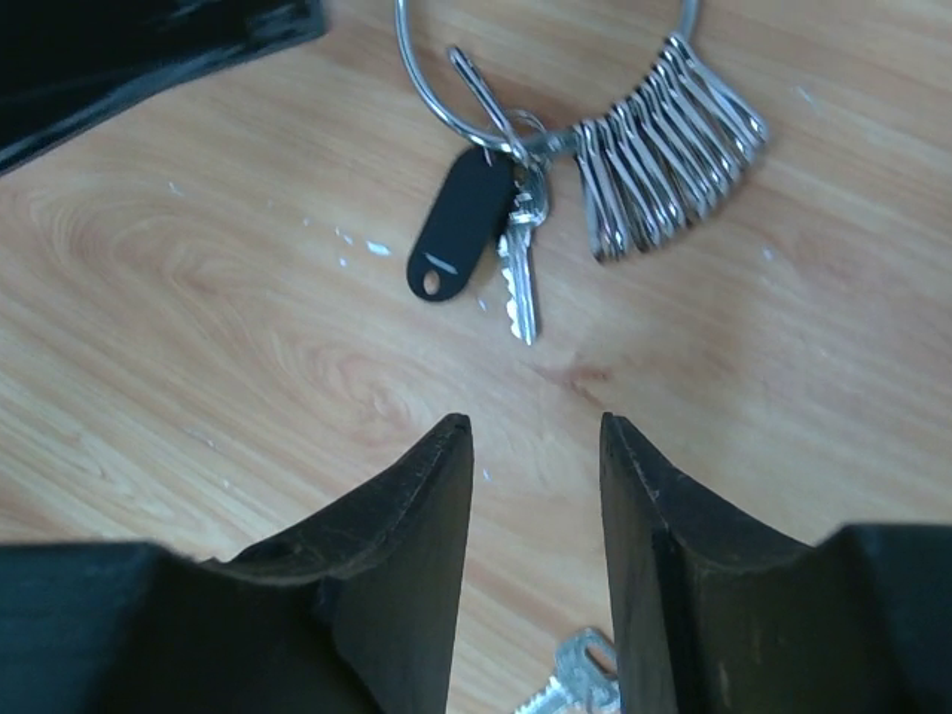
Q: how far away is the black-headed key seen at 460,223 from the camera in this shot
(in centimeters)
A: 18.4 centimeters
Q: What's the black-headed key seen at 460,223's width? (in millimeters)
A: 21 millimeters
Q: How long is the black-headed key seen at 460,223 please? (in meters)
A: 0.046 meters
